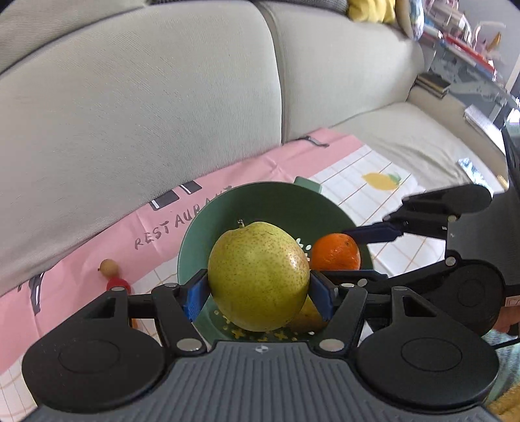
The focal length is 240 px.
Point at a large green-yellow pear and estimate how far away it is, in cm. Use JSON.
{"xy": [259, 275], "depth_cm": 11.7}
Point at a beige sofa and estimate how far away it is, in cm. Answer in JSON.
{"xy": [162, 97], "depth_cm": 29.8}
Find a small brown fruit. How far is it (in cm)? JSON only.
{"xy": [108, 266], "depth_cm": 25.6}
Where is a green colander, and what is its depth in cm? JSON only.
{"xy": [208, 208], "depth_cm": 24.5}
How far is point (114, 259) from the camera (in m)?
0.282
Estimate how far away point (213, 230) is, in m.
0.262
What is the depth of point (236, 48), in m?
0.332
